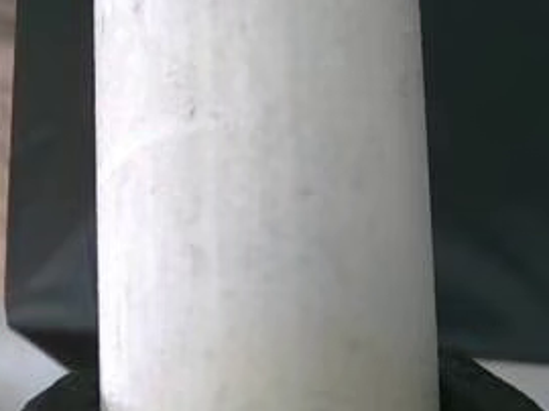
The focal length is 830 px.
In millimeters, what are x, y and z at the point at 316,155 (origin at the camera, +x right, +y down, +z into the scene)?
(3, -4, 71)

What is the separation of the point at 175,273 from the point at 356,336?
0.052 ft

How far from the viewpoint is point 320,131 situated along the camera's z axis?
0.07 metres

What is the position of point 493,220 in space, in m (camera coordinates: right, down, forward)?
(0.069, 0.006, 0.275)

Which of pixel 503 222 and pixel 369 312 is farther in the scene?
pixel 503 222

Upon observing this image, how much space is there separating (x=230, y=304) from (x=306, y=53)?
0.072 feet

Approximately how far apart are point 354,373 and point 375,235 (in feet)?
0.04

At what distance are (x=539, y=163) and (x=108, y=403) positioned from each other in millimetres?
214

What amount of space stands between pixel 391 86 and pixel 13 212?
0.65m

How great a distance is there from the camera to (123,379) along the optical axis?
7.2 centimetres

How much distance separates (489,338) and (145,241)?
0.22 meters

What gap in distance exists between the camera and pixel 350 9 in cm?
7.5

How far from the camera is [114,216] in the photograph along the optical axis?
2.99 inches

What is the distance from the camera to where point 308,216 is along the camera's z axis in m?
0.07

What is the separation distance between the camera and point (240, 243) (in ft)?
0.23

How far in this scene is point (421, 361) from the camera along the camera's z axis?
73 millimetres

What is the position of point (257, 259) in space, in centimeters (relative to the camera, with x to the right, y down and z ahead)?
(-0.1, 0.4, 6.8)

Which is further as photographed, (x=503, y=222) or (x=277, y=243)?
(x=503, y=222)

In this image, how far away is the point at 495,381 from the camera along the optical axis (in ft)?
0.27

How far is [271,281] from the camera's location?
68 mm
